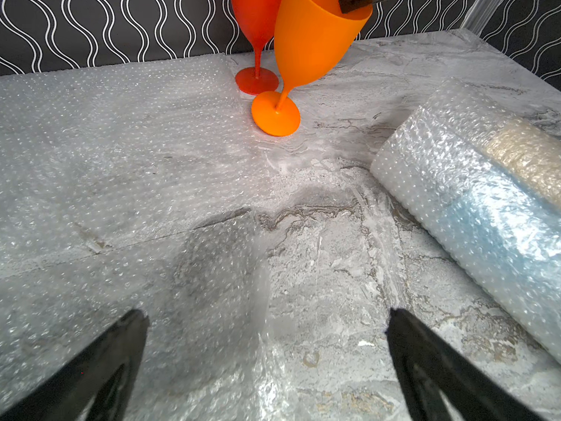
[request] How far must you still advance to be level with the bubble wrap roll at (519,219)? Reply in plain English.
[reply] Looks like 11 cm.
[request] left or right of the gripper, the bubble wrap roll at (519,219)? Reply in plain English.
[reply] That's right.
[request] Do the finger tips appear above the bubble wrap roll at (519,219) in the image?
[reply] No.
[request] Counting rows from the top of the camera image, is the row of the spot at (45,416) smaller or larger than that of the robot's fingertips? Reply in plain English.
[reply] The row number is larger for the spot at (45,416).
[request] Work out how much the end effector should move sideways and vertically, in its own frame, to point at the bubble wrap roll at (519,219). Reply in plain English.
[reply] Move the gripper 21 cm to the right and 3 cm down.
